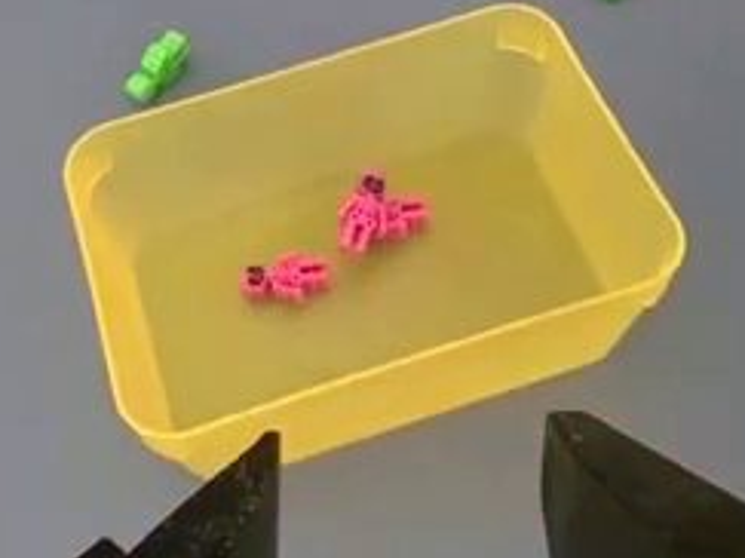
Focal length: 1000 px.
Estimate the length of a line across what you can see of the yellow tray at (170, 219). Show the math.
Real size ≈ 13.5 cm
Opposite edges: (320, 58), (429, 416)
Size in pixels = √((429 - 320)² + (416 - 58)²) = 374 px
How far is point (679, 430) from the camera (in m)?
0.347
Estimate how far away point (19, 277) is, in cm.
40.9
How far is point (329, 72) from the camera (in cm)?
36.5
